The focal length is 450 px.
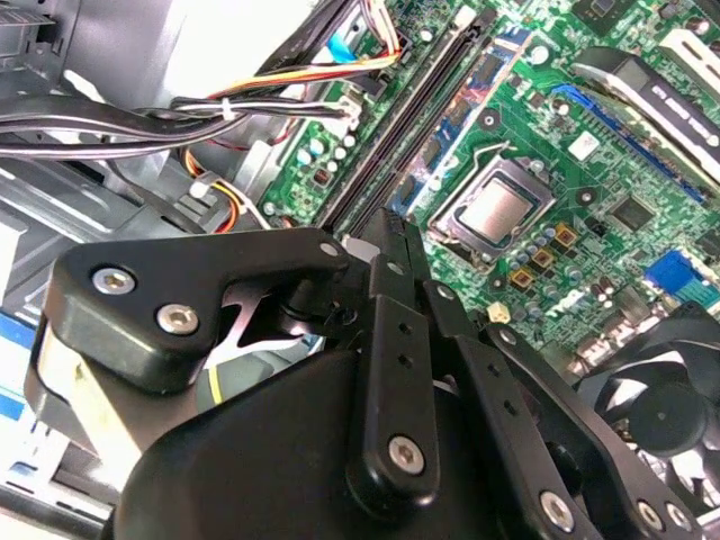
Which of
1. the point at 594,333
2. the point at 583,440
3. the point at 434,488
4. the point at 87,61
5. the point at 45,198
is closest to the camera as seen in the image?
the point at 434,488

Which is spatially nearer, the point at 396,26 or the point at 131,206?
the point at 396,26

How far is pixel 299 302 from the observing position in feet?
0.368

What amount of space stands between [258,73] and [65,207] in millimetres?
103

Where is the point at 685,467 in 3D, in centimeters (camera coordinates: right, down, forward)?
(14.6, 9.0, 19.7)

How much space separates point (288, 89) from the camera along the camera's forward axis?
226mm

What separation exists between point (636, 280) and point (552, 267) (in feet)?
0.179

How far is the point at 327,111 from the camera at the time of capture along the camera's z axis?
214 mm

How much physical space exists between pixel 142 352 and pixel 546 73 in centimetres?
23.5

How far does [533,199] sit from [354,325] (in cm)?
18.8

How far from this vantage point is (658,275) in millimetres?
275

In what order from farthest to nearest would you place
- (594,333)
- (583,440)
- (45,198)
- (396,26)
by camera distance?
(594,333), (396,26), (45,198), (583,440)

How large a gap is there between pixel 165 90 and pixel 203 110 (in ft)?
0.296

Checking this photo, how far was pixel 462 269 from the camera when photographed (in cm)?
29.2

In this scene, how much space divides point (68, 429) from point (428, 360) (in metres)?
0.072

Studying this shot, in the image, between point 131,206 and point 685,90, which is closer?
point 685,90

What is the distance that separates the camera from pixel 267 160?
0.272 metres

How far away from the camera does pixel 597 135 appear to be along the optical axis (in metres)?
0.242

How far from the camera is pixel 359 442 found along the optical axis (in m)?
0.066

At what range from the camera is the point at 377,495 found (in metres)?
0.061

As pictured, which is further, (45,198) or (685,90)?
(685,90)

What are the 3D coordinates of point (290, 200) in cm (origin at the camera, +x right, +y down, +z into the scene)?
(-4.2, -4.1, 27.8)

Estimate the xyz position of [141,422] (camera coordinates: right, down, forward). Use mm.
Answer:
(-34, 24, 69)
